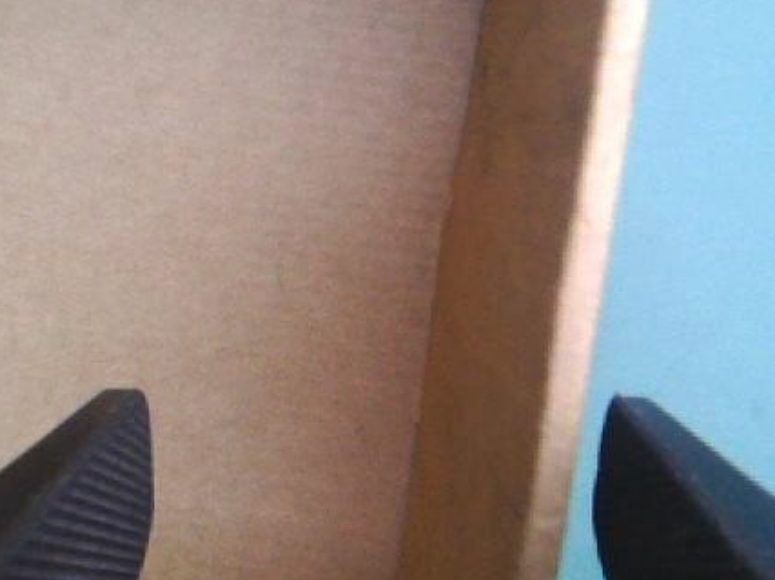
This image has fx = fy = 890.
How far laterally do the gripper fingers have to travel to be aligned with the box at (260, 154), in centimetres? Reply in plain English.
With respect to the gripper tips, the lateral displacement of the box at (260, 154) is 2.2 centimetres to the left.
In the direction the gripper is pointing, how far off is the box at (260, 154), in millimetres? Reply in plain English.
Ignoring sideways offset, the box at (260, 154) is ahead of the fingertips along the gripper's pointing direction by 65 millimetres.
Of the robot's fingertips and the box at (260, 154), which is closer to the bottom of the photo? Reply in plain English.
The robot's fingertips are closer to the bottom edge than the box at (260, 154).
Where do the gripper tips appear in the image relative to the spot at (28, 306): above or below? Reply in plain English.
The gripper tips appear below the spot at (28, 306) in the image.
